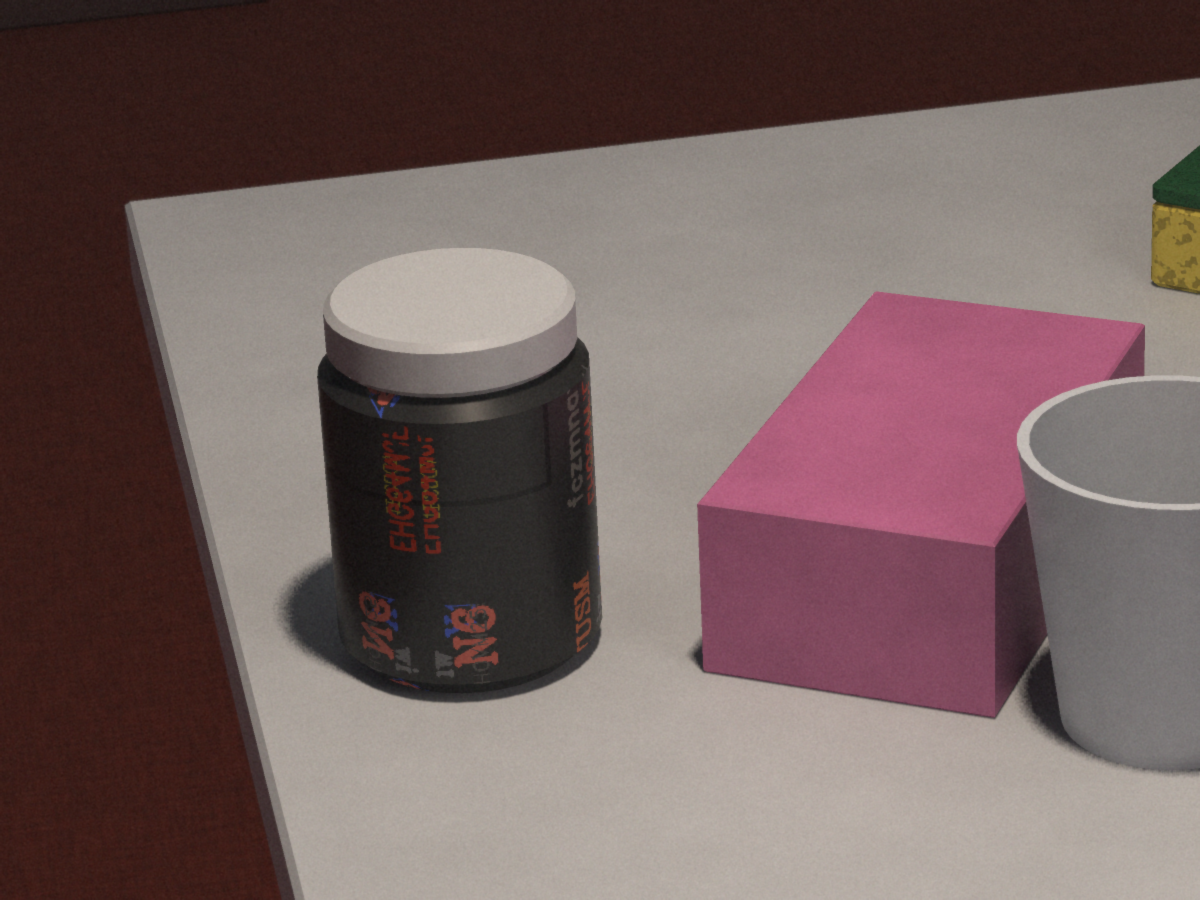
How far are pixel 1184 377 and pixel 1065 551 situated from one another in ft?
0.230

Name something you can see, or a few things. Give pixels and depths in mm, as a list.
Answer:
- box [897,506]: 1002 mm

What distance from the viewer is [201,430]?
3.868ft

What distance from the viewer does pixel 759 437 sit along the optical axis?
1042 mm

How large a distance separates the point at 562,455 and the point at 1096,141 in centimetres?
41.0

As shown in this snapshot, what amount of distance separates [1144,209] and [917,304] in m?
0.210

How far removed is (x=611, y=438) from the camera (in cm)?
116.1

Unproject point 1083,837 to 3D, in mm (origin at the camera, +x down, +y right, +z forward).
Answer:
(94, 117, 950)

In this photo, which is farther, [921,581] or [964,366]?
[964,366]

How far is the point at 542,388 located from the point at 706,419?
7.10 inches

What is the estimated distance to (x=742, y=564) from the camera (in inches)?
39.85

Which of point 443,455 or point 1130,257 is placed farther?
point 1130,257

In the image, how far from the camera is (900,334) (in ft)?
3.599

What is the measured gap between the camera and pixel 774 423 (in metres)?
1.049

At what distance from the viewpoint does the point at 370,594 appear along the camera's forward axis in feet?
3.340

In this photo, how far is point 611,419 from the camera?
3.849 feet

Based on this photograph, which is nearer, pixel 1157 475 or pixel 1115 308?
pixel 1157 475

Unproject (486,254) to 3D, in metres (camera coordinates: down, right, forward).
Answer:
(-0.051, -0.030, 1.032)
